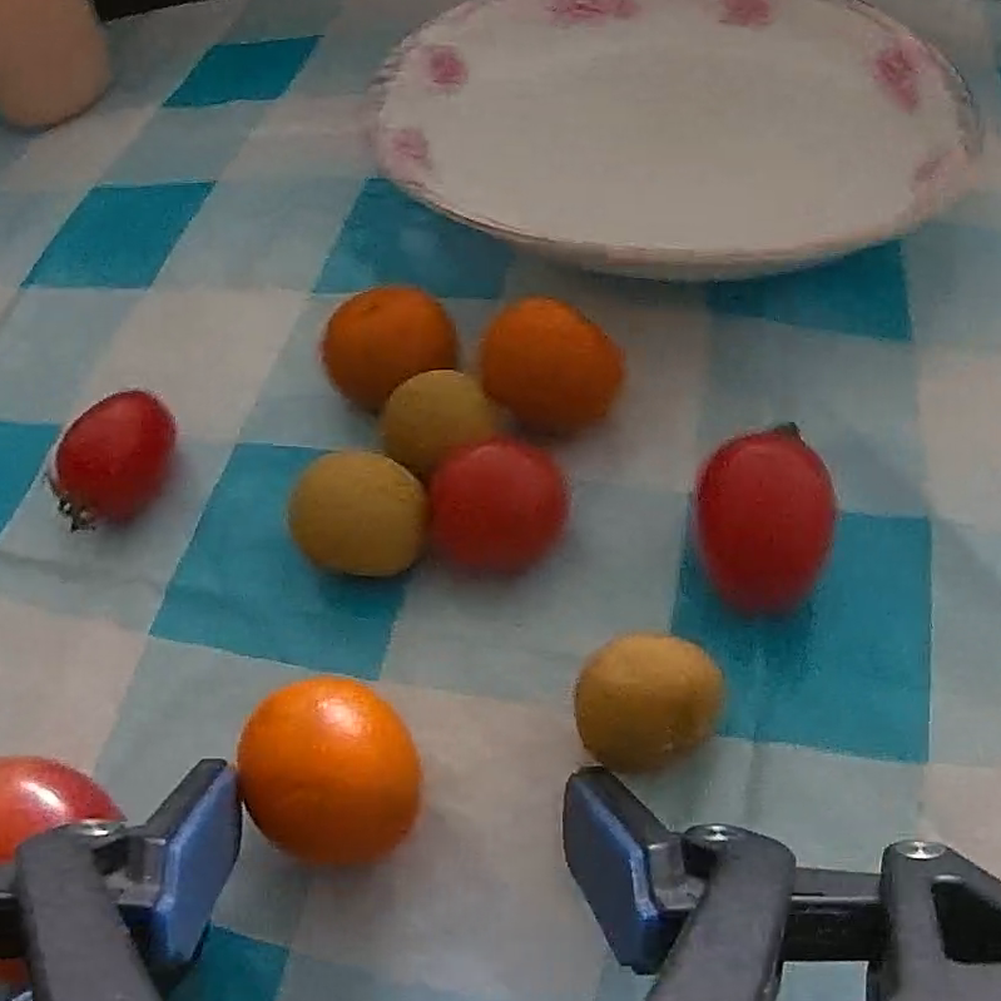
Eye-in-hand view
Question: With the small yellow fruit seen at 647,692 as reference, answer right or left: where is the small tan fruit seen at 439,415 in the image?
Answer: Left

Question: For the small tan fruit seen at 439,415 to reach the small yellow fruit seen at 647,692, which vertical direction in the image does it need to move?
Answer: Down

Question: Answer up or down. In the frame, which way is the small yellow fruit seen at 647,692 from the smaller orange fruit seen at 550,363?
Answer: Down

